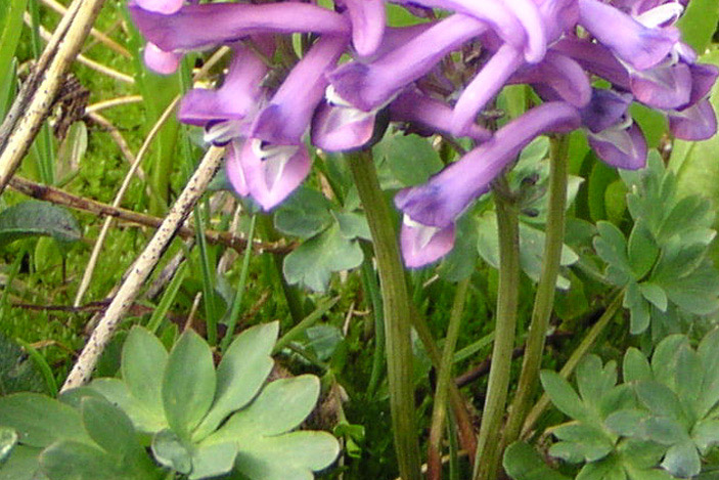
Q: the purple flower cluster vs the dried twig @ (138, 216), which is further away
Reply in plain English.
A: The more distant is the dried twig.
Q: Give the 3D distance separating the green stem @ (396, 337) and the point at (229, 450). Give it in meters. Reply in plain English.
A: Around 0.029 meters.
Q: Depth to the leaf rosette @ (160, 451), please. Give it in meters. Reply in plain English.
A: I'd estimate 0.232 meters.
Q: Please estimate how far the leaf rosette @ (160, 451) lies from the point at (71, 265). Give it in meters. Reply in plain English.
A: Approximately 0.112 meters.
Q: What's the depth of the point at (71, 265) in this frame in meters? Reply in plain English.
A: Somewhere near 0.336 meters.
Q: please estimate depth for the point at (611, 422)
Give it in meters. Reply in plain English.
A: The depth is 0.255 meters.
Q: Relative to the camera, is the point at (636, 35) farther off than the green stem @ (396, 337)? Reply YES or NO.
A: NO
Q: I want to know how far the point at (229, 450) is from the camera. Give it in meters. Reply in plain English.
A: It's about 0.233 meters away.
